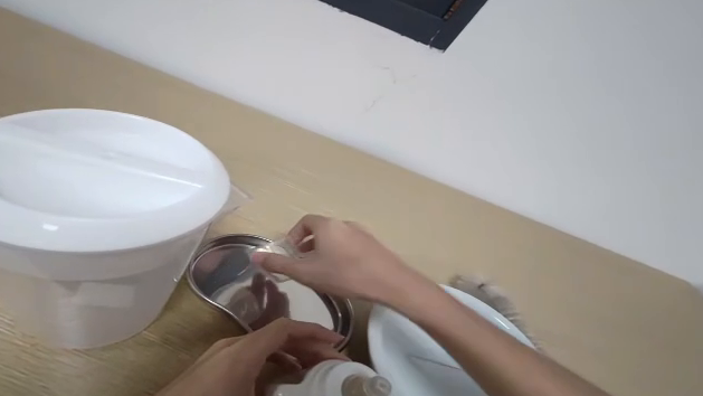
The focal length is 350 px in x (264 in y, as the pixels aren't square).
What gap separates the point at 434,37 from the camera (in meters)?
0.624

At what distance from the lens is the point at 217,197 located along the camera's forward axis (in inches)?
6.83

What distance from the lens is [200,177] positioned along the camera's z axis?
17.1 cm

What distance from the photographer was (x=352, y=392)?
0.214 metres

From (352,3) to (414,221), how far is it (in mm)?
506

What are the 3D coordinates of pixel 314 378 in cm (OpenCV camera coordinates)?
(-2.6, 15.5, 22.7)

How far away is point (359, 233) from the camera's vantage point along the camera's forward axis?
0.294 meters

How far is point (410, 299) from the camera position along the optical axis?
24.6 centimetres

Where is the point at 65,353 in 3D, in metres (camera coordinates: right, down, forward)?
(-0.224, 0.163, 0.238)

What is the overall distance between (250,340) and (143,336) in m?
0.134

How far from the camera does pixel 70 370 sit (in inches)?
9.05

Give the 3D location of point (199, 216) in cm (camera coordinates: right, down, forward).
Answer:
(-7.5, 1.2, 15.9)

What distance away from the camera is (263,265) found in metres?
0.294

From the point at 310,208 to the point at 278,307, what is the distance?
7.25 inches

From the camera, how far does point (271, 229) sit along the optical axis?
1.445ft
